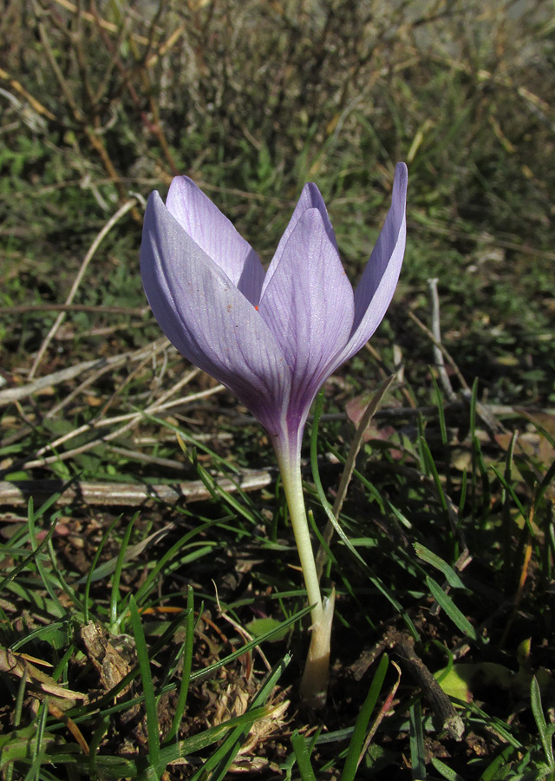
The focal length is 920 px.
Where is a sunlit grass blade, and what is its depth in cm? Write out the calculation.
Pixel: (185, 669)
Edge pixels: (169, 742), (190, 586)
Size in pixels = √((190 − 169)² + (742 − 586)²) = 157 px
Actual size ≈ 2.4 cm
Depth = focal length × actual size ÷ size in pixels = 920 × 2.4 ÷ 157 = 14.1 cm
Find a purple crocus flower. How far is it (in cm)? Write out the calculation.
Pixel: (270, 328)
Edge pixels: (184, 176), (323, 701)
Size in pixels = √((323 − 184)² + (701 − 176)²) = 543 px
Actual size ≈ 7.8 cm
Depth = focal length × actual size ÷ size in pixels = 920 × 7.8 ÷ 543 = 13.2 cm
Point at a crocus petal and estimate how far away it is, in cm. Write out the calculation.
Pixel: (212, 318)
Edge pixels: (147, 203), (281, 427)
Size in pixels = √((281 − 147)² + (427 − 203)²) = 261 px
Actual size ≈ 3.7 cm
Depth = focal length × actual size ÷ size in pixels = 920 × 3.7 ÷ 261 = 13.0 cm
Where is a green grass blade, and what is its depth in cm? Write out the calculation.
Pixel: (146, 687)
Edge pixels: (131, 595), (159, 776)
Size in pixels = √((159 − 131)² + (776 − 595)²) = 183 px
Actual size ≈ 2.6 cm
Depth = focal length × actual size ÷ size in pixels = 920 × 2.6 ÷ 183 = 13.1 cm
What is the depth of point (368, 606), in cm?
17.9
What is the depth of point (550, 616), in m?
0.166
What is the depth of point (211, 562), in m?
0.190
